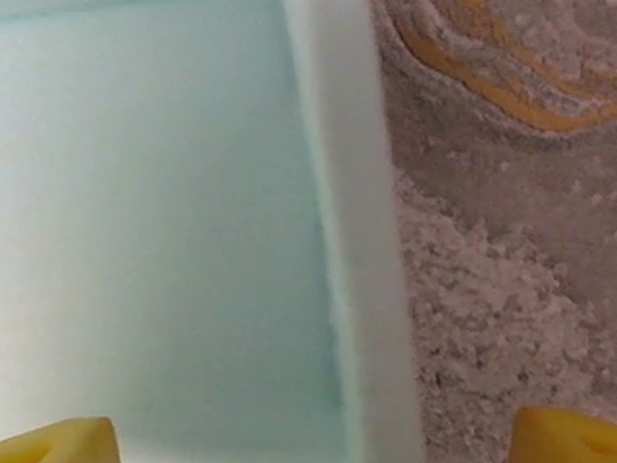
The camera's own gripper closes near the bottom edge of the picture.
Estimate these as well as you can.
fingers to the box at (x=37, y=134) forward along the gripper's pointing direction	3.2 centimeters
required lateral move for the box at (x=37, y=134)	Left
